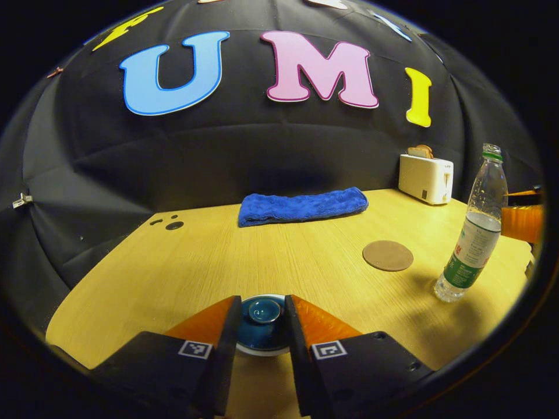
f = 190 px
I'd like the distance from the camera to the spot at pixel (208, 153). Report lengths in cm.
Approx. 45.8 centimetres.
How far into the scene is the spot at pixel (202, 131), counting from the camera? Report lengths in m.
Approx. 0.421 metres.
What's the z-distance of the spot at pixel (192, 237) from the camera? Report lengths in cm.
Approx. 39.1 centimetres.
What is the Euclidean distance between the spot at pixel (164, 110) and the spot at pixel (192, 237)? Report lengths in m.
Approx. 0.385 metres.
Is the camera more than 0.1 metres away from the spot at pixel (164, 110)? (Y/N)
Y.
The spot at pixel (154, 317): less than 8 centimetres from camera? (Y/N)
N.
